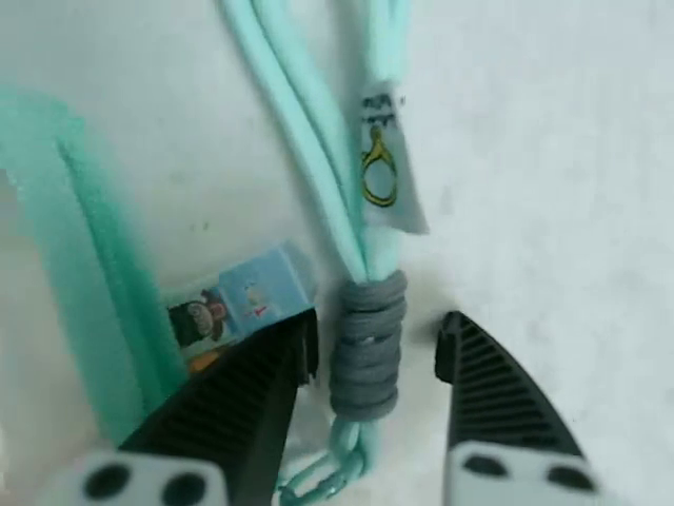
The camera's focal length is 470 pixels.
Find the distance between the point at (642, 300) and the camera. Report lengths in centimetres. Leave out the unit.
12.7
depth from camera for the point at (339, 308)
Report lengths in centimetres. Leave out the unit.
13.3
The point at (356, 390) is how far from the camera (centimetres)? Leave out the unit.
12.5
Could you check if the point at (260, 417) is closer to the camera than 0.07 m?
nope
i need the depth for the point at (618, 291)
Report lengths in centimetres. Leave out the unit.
12.7
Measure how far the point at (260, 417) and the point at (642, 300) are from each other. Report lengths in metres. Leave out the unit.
0.104
